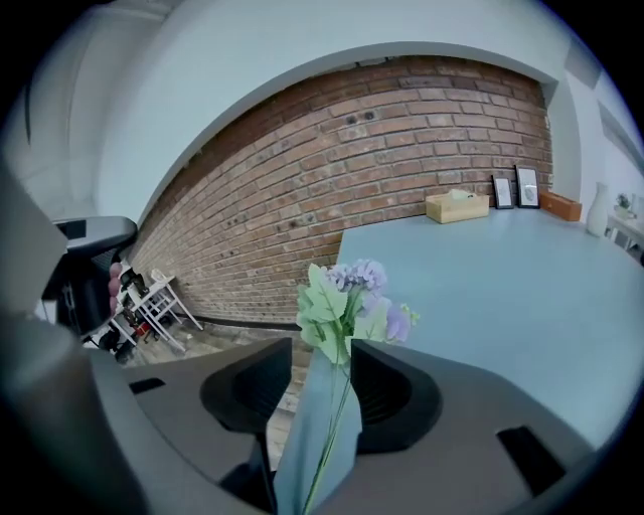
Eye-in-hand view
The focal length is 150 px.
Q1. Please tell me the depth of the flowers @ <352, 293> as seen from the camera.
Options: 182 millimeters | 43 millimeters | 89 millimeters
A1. 182 millimeters

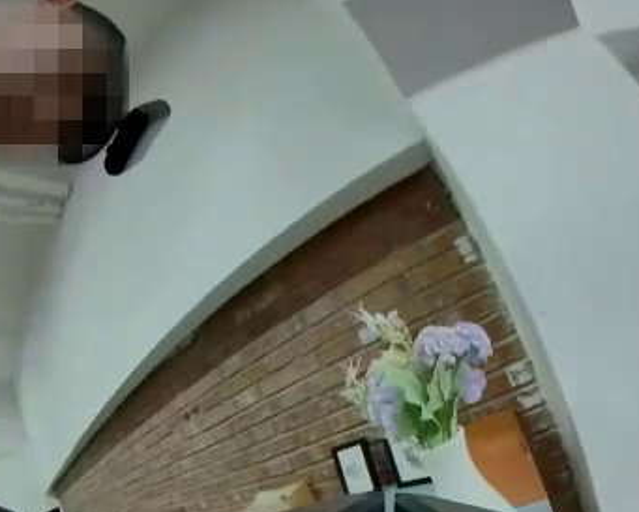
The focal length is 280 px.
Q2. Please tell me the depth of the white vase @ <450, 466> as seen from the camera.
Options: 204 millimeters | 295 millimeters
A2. 204 millimeters

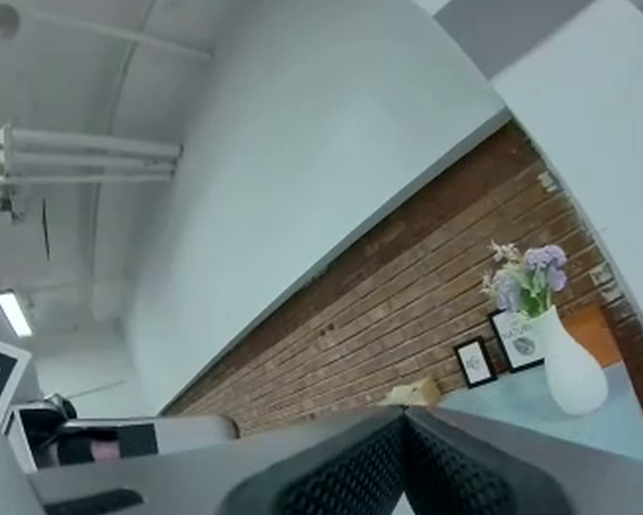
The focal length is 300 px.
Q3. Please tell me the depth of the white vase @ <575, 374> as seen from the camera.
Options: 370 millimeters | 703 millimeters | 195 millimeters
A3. 370 millimeters

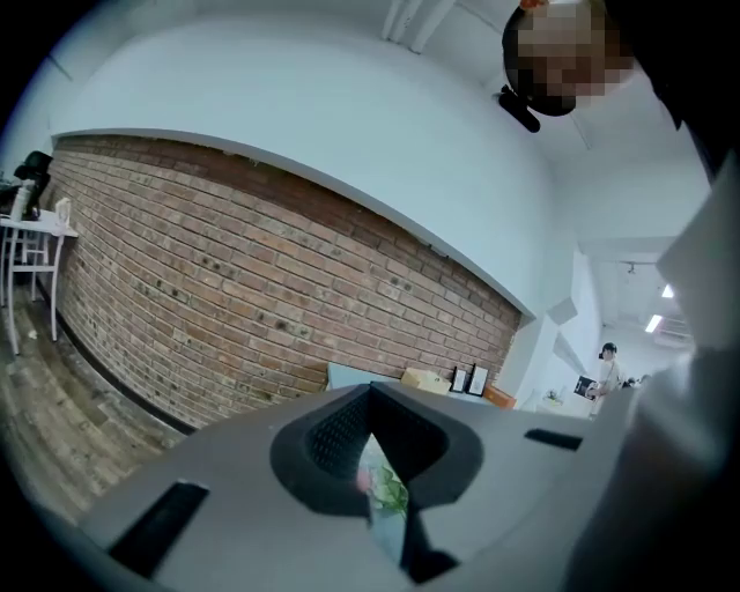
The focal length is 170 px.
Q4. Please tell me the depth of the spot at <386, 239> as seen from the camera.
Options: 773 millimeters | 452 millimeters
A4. 773 millimeters

